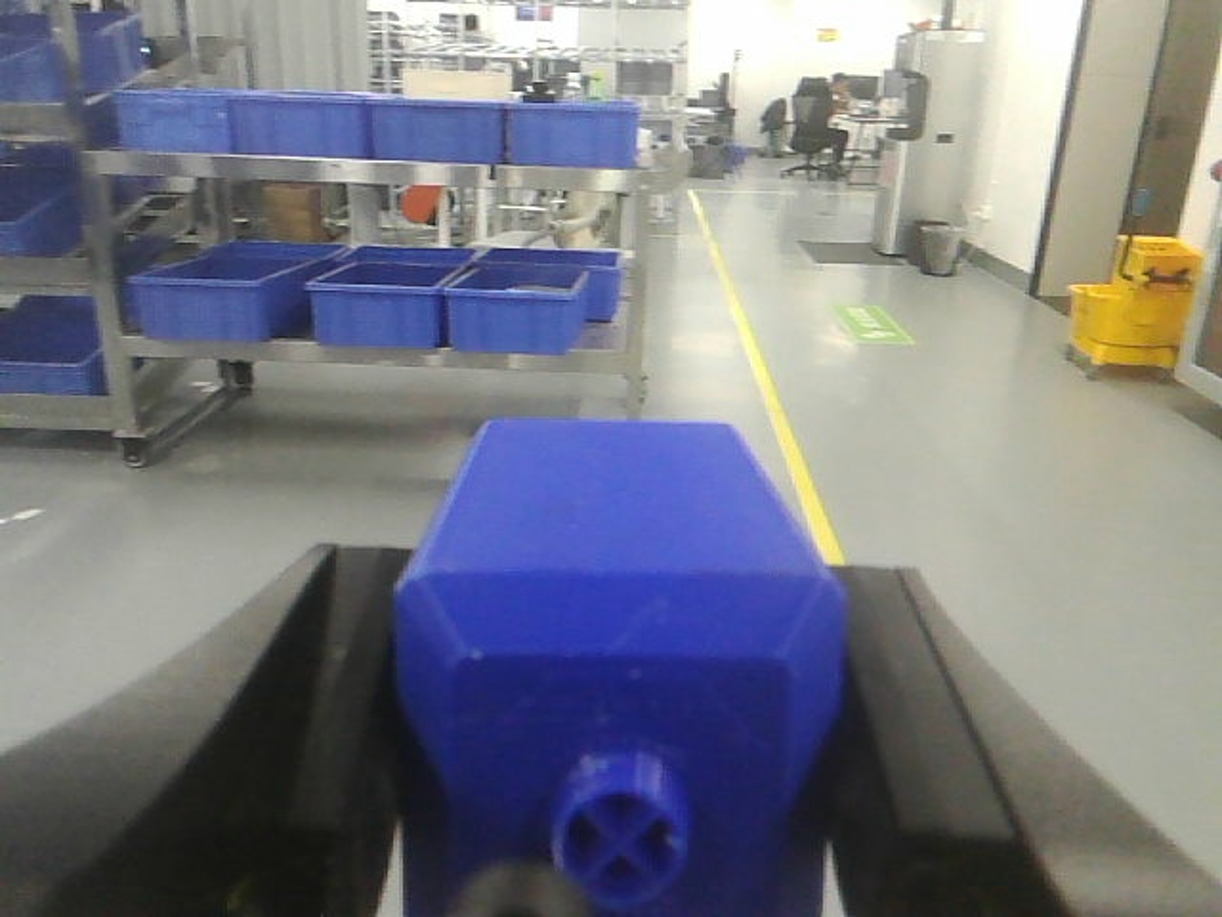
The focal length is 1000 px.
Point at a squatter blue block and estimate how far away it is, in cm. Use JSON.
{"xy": [621, 612], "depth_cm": 8.6}
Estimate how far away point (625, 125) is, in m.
2.40
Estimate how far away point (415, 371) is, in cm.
360.2
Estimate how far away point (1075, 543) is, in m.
2.42
